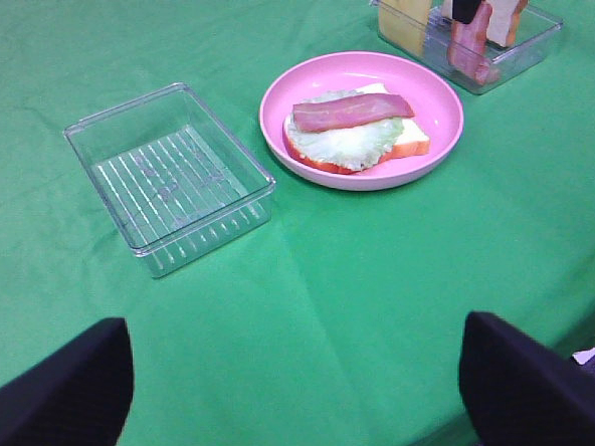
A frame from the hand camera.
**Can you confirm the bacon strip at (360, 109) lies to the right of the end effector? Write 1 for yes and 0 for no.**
1

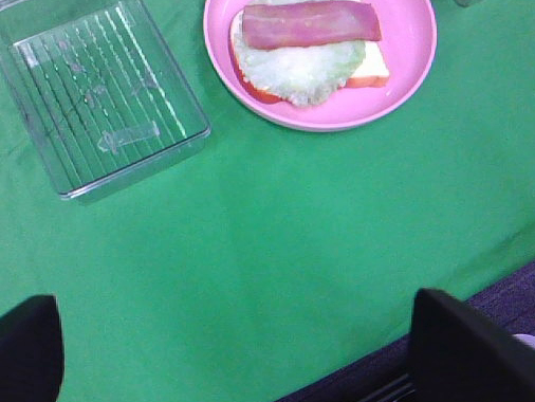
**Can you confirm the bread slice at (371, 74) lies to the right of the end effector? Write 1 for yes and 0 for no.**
1

